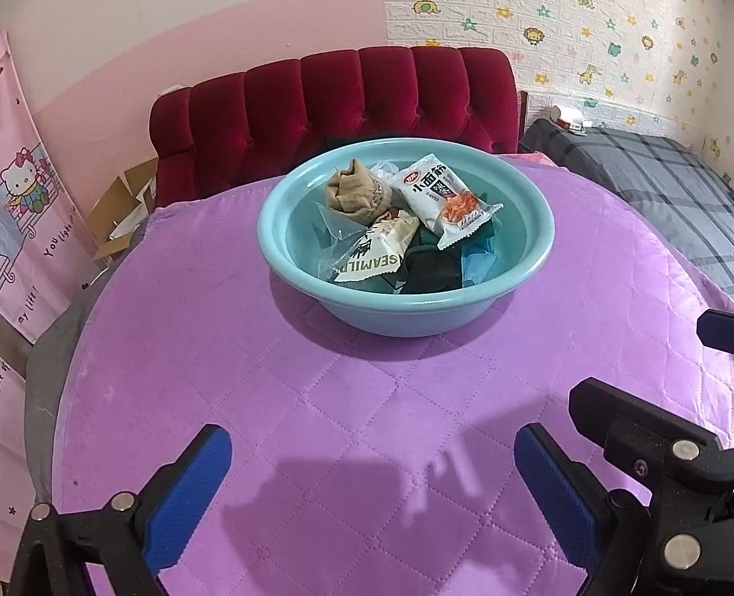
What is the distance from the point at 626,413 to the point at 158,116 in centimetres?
124.7

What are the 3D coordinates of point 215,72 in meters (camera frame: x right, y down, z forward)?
(-0.514, -0.788, 0.904)

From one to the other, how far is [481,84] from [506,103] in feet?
0.35

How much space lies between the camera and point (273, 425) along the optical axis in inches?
10.29

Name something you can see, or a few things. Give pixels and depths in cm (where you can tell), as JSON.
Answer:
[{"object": "grey plaid bed", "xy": [683, 205]}, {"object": "rolled tan sock", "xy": [357, 195], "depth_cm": 31.9}, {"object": "beige snack packet", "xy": [376, 255], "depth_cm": 28.0}, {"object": "round purple quilted table", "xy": [376, 444], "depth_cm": 24.7}, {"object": "light blue basin", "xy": [404, 314]}]

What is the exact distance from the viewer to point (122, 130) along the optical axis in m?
0.95

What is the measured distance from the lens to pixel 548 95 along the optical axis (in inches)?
42.36

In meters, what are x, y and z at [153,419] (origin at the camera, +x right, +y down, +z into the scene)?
(-0.202, 0.110, 0.263)

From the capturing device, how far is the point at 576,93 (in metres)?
1.07

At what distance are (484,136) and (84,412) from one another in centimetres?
123.8

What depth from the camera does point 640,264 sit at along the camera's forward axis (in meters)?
0.34

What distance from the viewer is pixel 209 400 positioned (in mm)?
277

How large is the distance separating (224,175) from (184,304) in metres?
0.80

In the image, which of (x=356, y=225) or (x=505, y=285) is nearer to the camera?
(x=505, y=285)

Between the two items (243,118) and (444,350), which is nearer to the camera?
(444,350)

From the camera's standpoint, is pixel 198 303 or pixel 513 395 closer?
pixel 513 395

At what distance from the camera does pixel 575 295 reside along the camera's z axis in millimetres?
318

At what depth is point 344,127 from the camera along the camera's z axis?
0.98 meters
